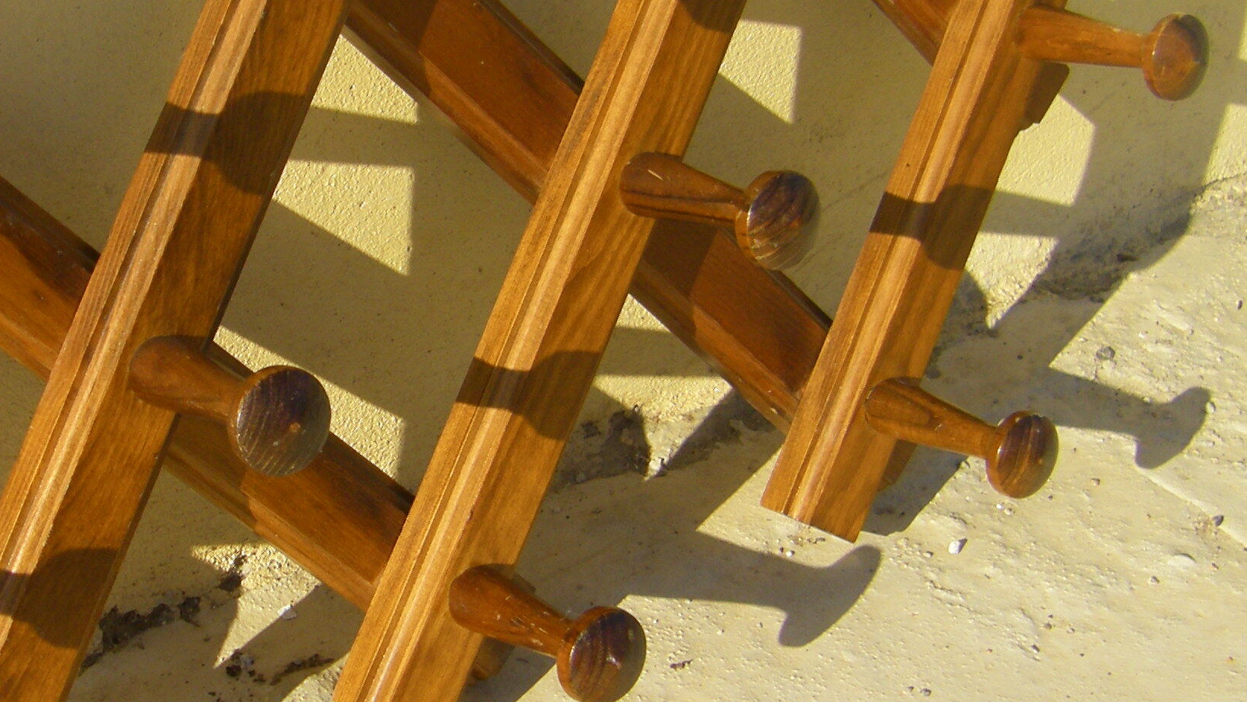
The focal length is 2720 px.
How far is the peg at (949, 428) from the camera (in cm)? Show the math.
Edge pixels: (872, 388), (1049, 475)
Physical size ≈ 6.0 cm
Size in pixels = sqrt((1049 - 872)^2 + (475 - 388)^2) = 197 px
Distance = focal length * physical size / size in pixels = 2720 * 6.0 / 197 = 82.8 cm
